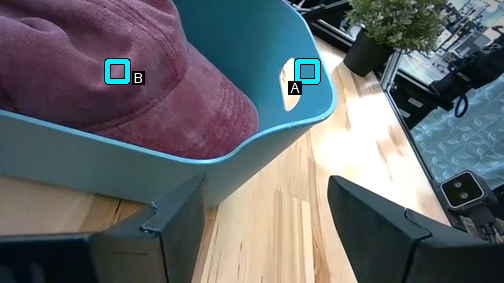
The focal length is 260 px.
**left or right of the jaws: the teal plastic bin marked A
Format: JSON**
{"result": "right"}

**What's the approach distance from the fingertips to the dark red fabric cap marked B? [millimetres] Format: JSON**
{"result_mm": 38}

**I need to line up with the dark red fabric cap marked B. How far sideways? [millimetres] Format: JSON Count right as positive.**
{"right_mm": -80}

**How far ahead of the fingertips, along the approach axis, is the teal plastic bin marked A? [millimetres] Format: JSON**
{"result_mm": 79}

